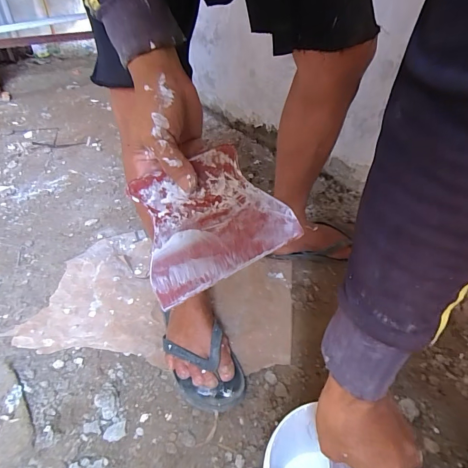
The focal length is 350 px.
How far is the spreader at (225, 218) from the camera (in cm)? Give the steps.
Edge pixels: (151, 287), (292, 210)
Real span ≈ 16.8 cm
Span in the image = √((292 - 151)² + (287 - 210)²) = 161 px
Distance from the camera = focal length · real span / span in the image = 350 · 16.8 / 161 = 36.5 cm
